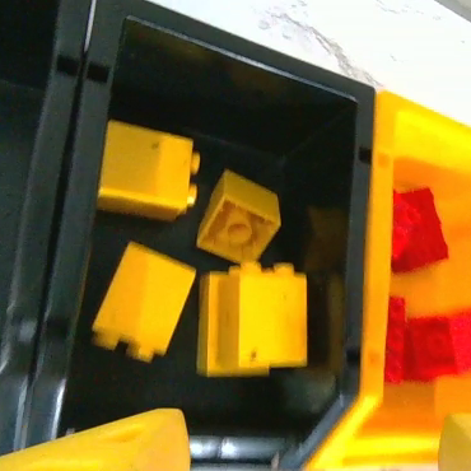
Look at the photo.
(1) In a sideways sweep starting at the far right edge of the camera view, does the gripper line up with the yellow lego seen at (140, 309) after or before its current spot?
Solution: After
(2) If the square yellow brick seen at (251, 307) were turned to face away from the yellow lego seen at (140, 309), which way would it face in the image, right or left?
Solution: Right
